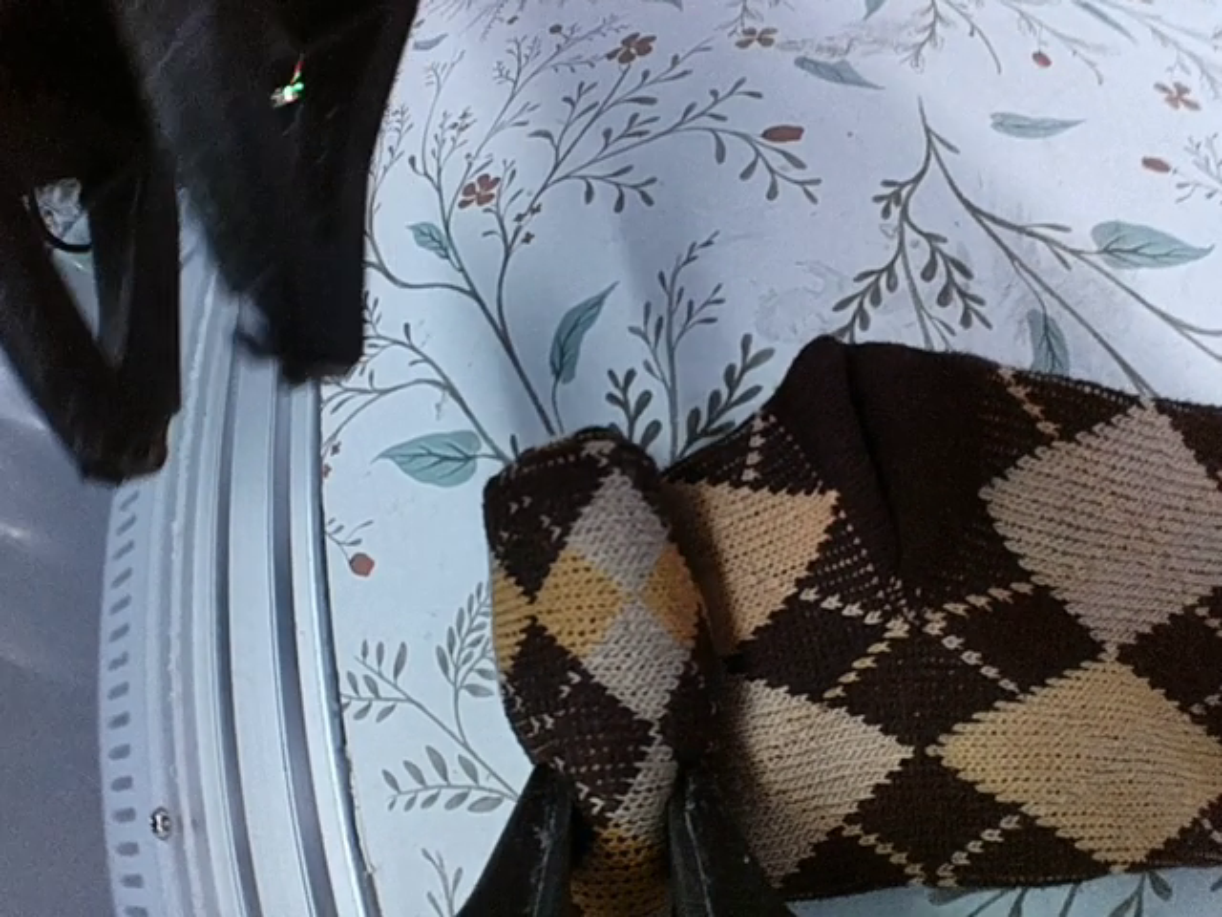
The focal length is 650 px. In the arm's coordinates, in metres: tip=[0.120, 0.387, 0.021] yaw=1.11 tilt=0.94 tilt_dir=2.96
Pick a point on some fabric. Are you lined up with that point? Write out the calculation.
Fabric: pixel (951, 558)
Where the gripper would land if lowered straight down: (622, 786)
Offset right in the picture ≈ 0.053 m
Offset up in the picture ≈ 0.028 m
Picture right, in the arm's axes = (cos(yaw), sin(yaw)) = (cos(1.11), sin(1.11)) = (0.445, 0.896)
Picture up, in the arm's axes = (-sin(yaw), cos(yaw)) = (-0.896, 0.445)
Move = offset right · picture right + offset up · picture up = 0.053 · (0.445, 0.896) + 0.028 · (-0.896, 0.445) = (-0.002, 0.060) m
New position = tip + move = (0.120, 0.387) + (-0.002, 0.060) = (0.118, 0.447) m
Length of the move = √((-0.002)² + 0.060²) = 0.060 m
Lined up (within 0.02 m)? 0.060 ≥ 0.02, so no
